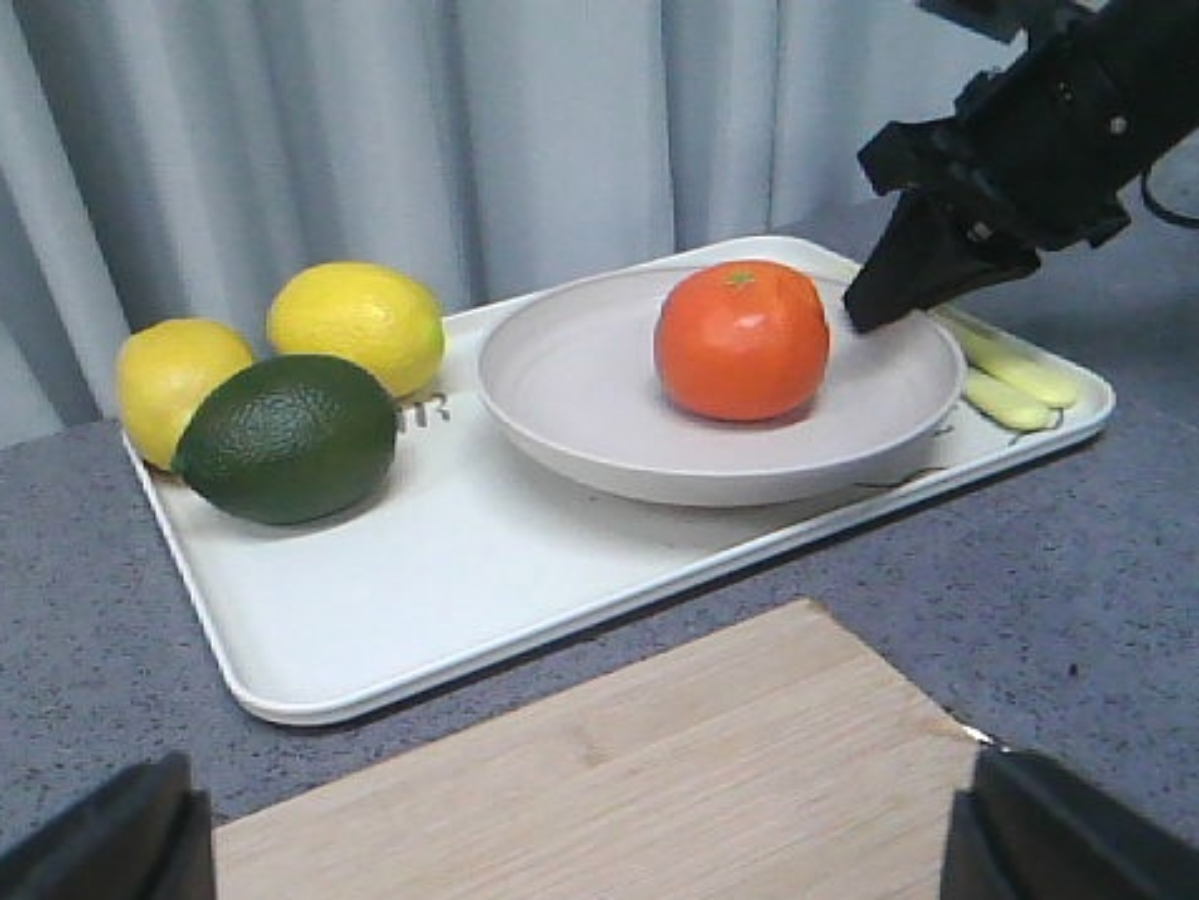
Question: which of the tray located at (481, 559) and the plate located at (569, 383) does the camera see from farther away
Answer in a sentence.
Answer: In terms of distance to the camera, between the tray located at (481, 559) and the plate located at (569, 383) the larger belongs to the plate.

Question: Camera distance of the orange located at (742, 328) (centimetres)? Answer in a sentence.
Answer: The estimated depth of the orange located at (742, 328) from the camera is 49.7 centimetres.

Question: Work out how far the lime located at (290, 441) is from the camera's viewpoint. (Unit: centimetres) Answer in a sentence.
Answer: The distance between the lens and the lime located at (290, 441) is 47.1 centimetres.

Question: To pick up the lime located at (290, 441), how wide is it across (centimetres)? Answer in a sentence.
Answer: From the image, the width of the lime located at (290, 441) is estimated at 7.2 centimetres.

Question: Not the length, the width: how wide is the orange located at (742, 328) (centimetres)? Answer in a sentence.
Answer: A gripper closing on the orange located at (742, 328) needs an opening of about 7.2 centimetres.

